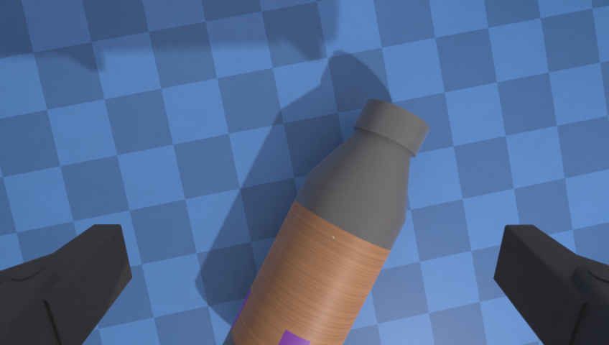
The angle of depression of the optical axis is 86°.
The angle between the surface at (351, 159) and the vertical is 46°.
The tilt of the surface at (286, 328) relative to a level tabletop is 14°.
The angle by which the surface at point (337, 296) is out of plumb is 76°.
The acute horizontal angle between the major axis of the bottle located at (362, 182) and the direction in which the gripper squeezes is 63°.
